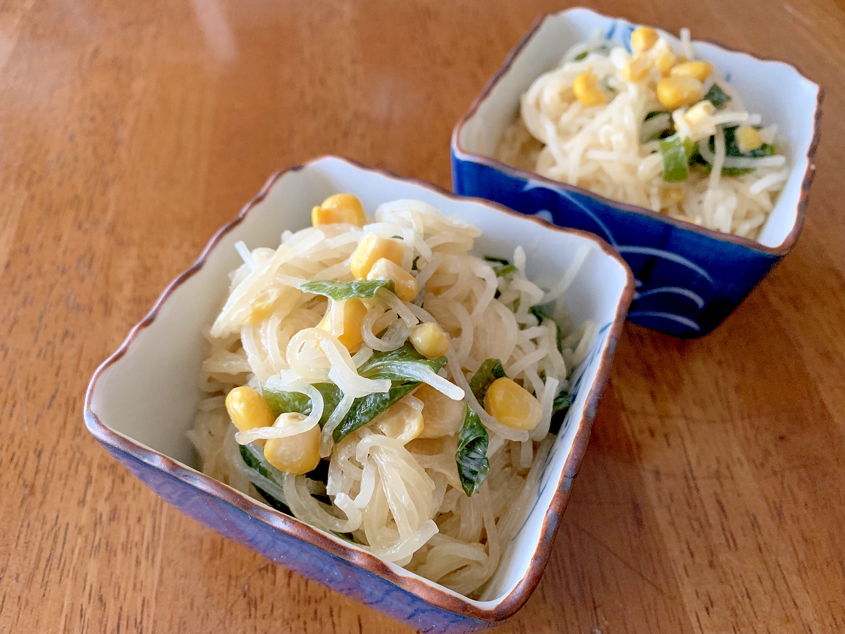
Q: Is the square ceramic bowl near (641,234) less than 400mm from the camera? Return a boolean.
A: True
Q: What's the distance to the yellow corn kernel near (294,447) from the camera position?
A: Roughly 141mm.
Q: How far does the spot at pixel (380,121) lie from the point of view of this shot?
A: Roughly 253mm.
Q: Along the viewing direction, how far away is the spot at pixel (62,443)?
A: Roughly 180mm.
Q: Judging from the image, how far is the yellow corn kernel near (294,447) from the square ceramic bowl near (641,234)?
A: Roughly 92mm.
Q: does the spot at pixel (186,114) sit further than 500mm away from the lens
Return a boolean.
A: False
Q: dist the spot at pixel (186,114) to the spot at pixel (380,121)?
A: Roughly 62mm.
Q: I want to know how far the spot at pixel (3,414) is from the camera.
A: Roughly 184mm.
